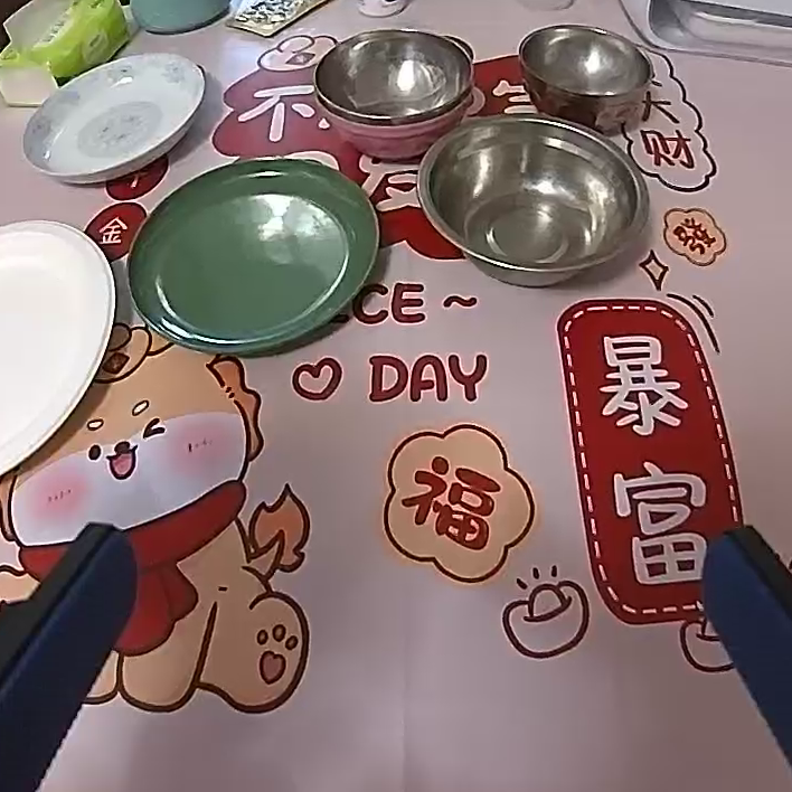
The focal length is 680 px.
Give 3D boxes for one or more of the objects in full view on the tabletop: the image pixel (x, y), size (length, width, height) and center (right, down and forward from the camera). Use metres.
green plate: [246, 257]; [0.170, 0.149, 0.018]; [-0.100, -0.098, 0.459] m
stainless steel bowl: [531, 200]; [0.142, 0.131, 0.043]; [0.094, -0.132, 0.452] m

